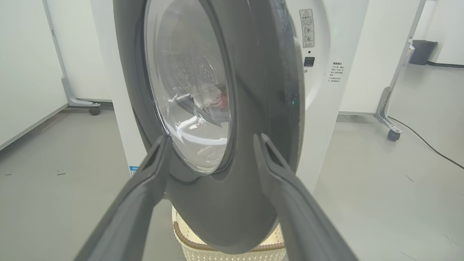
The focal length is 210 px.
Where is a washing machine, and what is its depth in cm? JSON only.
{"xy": [237, 22], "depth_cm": 12.1}
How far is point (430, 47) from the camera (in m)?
2.284
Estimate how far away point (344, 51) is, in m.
0.421
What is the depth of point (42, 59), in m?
1.012
